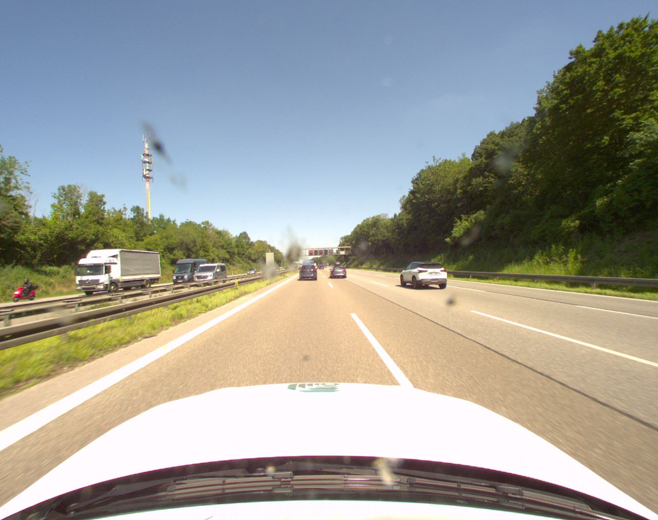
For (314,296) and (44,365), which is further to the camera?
(314,296)

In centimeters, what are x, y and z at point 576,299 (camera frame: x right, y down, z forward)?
(967, 153, 1314)

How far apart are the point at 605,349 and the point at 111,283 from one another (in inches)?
1202

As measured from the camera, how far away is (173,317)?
28.0 feet

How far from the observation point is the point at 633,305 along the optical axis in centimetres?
1113

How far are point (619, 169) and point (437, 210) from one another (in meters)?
29.1

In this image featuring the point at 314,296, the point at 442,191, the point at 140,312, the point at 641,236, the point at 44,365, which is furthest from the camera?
the point at 442,191

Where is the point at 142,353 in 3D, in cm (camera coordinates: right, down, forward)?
(-334, 164, 542)

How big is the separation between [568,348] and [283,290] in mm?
15596

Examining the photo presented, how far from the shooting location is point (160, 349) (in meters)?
5.63

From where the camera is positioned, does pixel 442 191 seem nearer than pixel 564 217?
No

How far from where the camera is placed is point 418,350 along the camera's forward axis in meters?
5.66

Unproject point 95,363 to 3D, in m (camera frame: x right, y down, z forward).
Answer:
(-3.71, 1.62, 4.77)

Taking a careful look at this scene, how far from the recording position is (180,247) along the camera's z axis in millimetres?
71189

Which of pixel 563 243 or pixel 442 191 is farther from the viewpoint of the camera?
pixel 442 191

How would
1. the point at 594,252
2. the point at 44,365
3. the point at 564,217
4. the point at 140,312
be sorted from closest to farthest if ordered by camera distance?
1. the point at 44,365
2. the point at 140,312
3. the point at 594,252
4. the point at 564,217

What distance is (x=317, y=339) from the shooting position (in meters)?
6.45

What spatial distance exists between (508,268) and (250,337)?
27.4 metres

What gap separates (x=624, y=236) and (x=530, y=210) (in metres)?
9.96

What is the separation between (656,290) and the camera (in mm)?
15669

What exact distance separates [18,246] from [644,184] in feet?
176

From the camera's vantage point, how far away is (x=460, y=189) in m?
44.5

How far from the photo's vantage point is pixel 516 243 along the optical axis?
3187 cm
